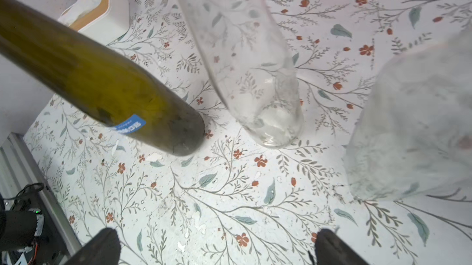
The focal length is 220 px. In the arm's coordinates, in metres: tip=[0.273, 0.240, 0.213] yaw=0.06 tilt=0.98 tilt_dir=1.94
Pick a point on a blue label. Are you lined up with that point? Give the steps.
Blue label: at (135, 121)
Where the gripper would land if lowered vertically: (285, 236)
Gap right in the image ≈ -0.114 m
Gap up in the image ≈ 0.097 m
Image right, in the arm's axes = (cos(yaw), sin(yaw)) = (cos(0.06), sin(0.06)) = (0.998, 0.060)
Image up, in the arm's axes = (-sin(yaw), cos(yaw)) = (-0.060, 0.998)
Move = gap right * image right + gap up * image up = -0.114 * (0.998, 0.060) + 0.097 * (-0.060, 0.998) = (-0.120, 0.090) m
Target = tip + move = (0.273, 0.240) + (-0.120, 0.090) = (0.153, 0.330) m
Length of the move = sqrt((-0.120)^2 + 0.090^2) = 0.150 m
Lined up (within 0.02 m)? 0.150 >= 0.02, so no
